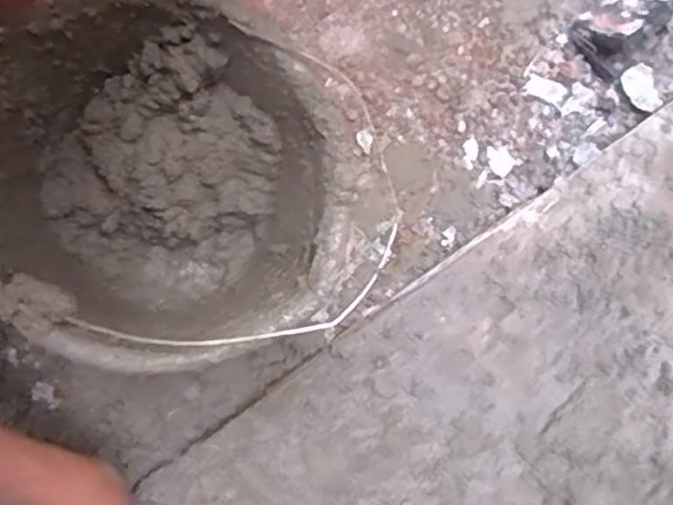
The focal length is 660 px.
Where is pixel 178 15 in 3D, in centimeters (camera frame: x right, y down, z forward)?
(-12.1, -18.1, 48.2)

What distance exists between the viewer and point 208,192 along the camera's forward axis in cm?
58.0

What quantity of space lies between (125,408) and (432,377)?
0.962 ft

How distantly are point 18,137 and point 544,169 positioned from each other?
53.2 cm

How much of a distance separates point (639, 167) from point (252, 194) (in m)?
0.379

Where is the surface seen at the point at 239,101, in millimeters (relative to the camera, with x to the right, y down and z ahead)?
(-83, -128, 544)

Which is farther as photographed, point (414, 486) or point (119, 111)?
point (414, 486)

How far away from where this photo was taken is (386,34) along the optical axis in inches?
28.25

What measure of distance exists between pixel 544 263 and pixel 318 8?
0.353 metres

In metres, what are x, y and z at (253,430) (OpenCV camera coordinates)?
(-0.078, 0.161, 0.604)

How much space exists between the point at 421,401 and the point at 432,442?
0.038 m

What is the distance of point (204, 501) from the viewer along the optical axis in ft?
1.915

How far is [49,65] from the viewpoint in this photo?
0.507 meters

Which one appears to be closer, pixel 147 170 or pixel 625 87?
pixel 147 170

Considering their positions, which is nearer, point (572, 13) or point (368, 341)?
point (368, 341)

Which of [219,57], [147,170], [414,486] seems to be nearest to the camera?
[219,57]

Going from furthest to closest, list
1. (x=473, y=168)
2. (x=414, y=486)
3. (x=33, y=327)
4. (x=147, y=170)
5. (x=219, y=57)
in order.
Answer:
(x=473, y=168) → (x=414, y=486) → (x=147, y=170) → (x=219, y=57) → (x=33, y=327)

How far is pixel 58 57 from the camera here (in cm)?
50.5

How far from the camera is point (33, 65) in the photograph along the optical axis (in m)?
0.495

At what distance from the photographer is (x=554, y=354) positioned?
66.0 cm

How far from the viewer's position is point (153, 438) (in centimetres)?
62.2

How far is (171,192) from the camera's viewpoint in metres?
0.562

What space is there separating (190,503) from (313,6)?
516 millimetres
